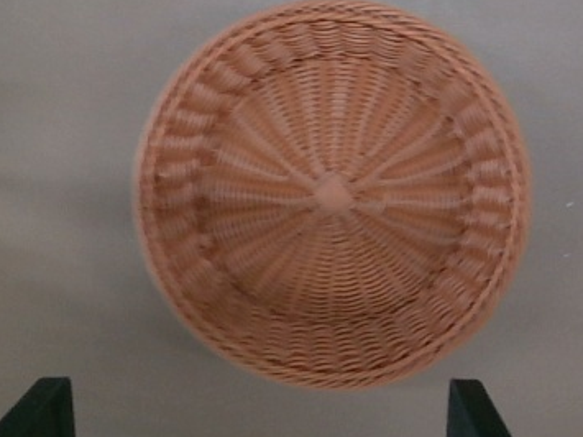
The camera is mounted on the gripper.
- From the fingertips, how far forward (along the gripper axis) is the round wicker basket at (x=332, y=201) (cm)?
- 35.1 centimetres.
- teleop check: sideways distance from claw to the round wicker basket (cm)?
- 3.0 centimetres right.
